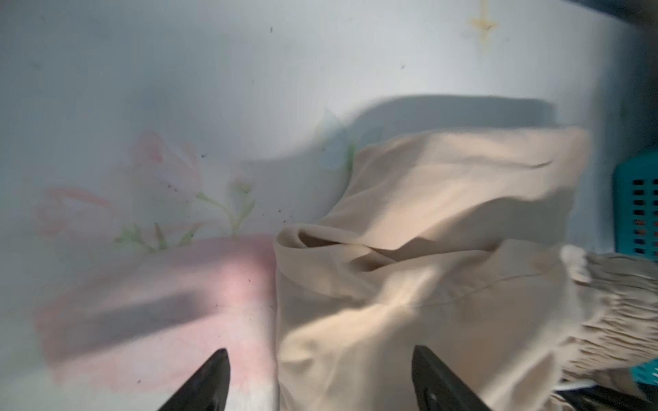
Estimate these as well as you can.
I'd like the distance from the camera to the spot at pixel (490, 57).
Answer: 18 centimeters
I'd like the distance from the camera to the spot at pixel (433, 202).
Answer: 13 centimeters
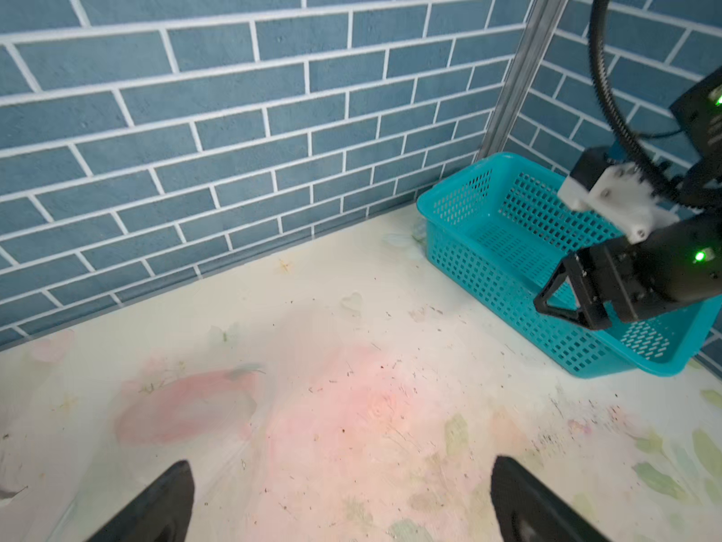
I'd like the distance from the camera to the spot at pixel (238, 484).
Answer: 30 centimeters
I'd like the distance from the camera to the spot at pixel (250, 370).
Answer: 39 centimeters
